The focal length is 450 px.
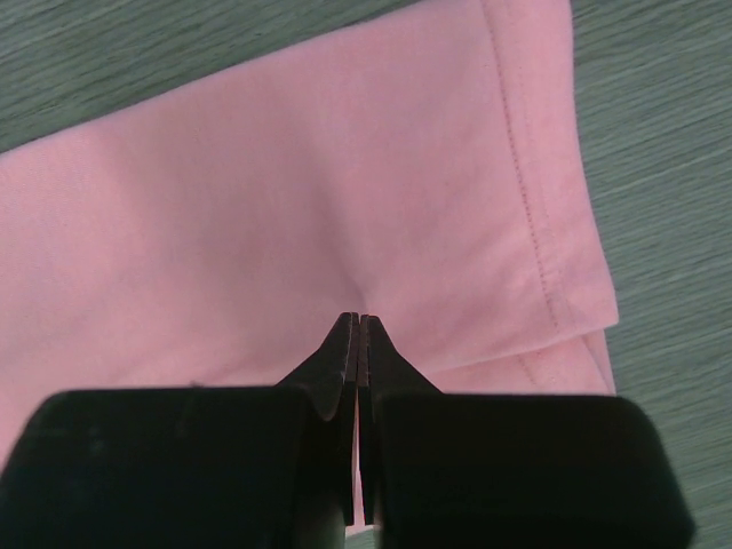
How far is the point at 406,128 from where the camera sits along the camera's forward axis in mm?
150

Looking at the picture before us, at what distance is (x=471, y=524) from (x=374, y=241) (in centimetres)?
13.4

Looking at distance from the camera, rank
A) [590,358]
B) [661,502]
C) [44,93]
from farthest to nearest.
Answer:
[590,358], [44,93], [661,502]

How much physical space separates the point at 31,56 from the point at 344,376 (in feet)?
0.49

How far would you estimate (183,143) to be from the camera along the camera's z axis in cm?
15.1

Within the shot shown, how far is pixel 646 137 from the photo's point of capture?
15.2cm

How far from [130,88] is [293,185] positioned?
6.2 cm

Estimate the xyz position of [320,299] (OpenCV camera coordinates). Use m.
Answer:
(-0.017, 0.009, 0.165)

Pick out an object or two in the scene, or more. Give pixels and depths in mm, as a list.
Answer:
- pink cloth [287,195]: 155 mm

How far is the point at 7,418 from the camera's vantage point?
17.7 centimetres

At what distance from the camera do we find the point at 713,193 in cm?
15.7

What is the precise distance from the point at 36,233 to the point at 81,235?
16 millimetres

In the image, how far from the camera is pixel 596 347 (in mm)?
170

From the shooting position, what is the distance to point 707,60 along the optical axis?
0.478 feet

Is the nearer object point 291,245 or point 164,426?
point 164,426

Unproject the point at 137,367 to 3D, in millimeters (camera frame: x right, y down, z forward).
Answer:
(-89, 36, 172)

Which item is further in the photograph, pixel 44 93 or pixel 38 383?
pixel 38 383

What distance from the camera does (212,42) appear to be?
0.14 metres
